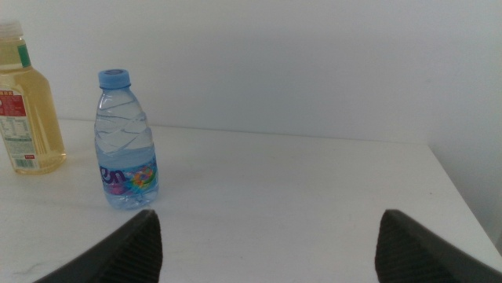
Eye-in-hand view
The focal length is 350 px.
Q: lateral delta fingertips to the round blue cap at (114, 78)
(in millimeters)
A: 154 to the left
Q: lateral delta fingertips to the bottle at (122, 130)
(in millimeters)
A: 149 to the left
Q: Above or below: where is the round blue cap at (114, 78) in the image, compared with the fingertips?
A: Above
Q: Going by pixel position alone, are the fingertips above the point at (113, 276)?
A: Yes
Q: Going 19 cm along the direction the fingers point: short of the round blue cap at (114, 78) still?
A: Yes
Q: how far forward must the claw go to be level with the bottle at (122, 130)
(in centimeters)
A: 27.4
